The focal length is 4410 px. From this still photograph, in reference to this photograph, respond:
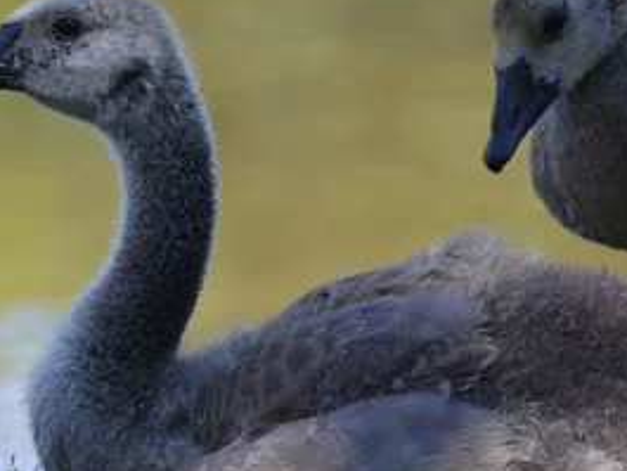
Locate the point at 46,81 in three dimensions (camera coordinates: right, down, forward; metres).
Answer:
(-0.74, -0.43, 12.19)

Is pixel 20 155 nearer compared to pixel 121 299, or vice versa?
pixel 121 299

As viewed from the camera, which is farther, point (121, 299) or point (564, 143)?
point (564, 143)

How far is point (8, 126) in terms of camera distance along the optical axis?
88.2 feet

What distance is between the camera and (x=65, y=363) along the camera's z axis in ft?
38.7

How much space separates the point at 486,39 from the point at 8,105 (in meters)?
3.07

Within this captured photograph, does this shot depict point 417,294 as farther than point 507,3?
No

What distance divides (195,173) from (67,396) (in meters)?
0.70

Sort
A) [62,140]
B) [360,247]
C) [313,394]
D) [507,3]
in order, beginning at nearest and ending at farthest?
[313,394], [507,3], [360,247], [62,140]

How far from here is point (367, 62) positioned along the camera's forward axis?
89.7 ft

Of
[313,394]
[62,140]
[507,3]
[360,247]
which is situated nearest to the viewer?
[313,394]

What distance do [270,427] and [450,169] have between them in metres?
13.4

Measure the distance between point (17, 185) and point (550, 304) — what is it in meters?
13.5

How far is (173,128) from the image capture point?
38.9 feet

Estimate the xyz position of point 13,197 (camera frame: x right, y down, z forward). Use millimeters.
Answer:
(-1643, -207, 24089)

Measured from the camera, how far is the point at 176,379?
1166 cm

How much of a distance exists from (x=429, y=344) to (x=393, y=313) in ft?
0.81

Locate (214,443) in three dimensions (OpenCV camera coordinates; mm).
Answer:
(-250, 524, 11087)

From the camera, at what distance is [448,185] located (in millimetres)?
23854

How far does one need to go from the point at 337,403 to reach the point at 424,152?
13992 millimetres

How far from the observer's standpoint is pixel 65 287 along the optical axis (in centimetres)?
2184

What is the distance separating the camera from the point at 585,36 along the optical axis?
14257mm

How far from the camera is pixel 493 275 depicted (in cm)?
1145
